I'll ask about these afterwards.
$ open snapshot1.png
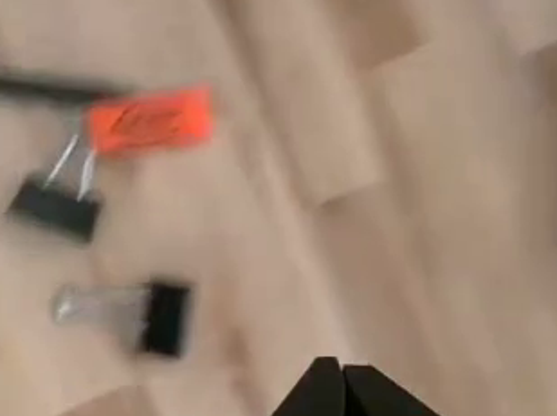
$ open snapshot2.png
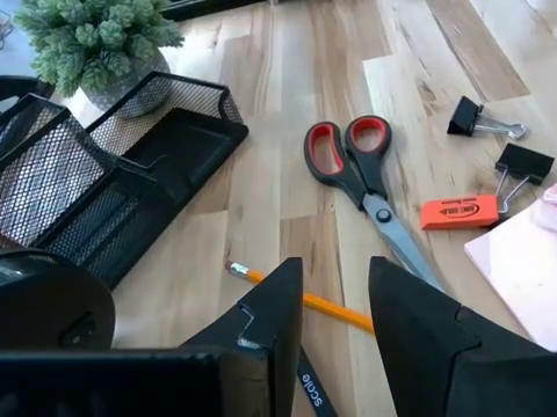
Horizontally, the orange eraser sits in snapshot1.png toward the left.
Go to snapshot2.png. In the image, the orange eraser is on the right.
